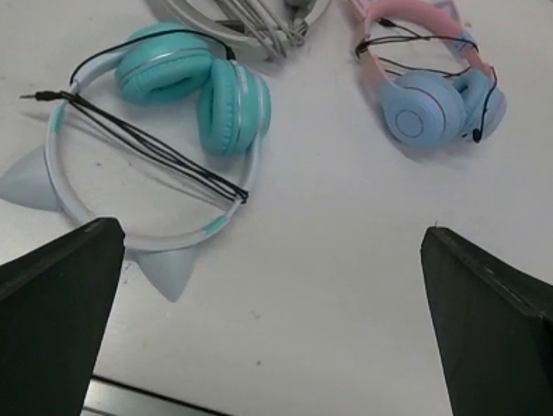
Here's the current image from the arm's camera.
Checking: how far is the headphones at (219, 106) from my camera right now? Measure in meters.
It's roughly 0.464 metres from the lens.
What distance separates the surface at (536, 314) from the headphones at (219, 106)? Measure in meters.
0.405 metres or so.
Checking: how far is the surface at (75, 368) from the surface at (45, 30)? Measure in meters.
The distance is about 0.456 metres.
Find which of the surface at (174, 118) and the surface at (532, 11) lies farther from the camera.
That's the surface at (532, 11).
